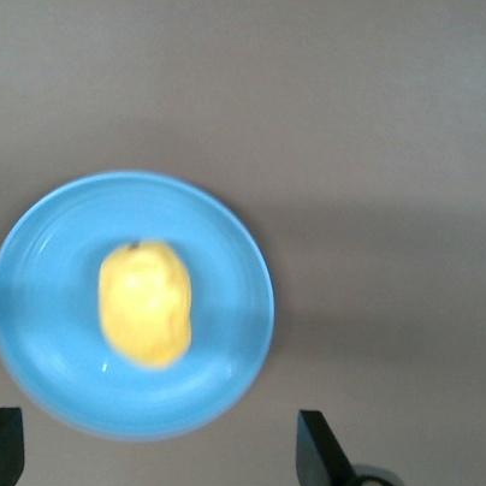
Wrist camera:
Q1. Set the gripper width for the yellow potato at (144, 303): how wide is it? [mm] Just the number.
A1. 59

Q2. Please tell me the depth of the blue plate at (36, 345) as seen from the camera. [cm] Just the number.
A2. 34.6

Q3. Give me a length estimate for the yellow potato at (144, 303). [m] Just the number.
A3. 0.086

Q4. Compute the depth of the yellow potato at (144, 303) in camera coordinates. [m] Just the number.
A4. 0.292

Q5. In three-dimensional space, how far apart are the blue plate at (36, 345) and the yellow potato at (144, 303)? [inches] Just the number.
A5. 4.3

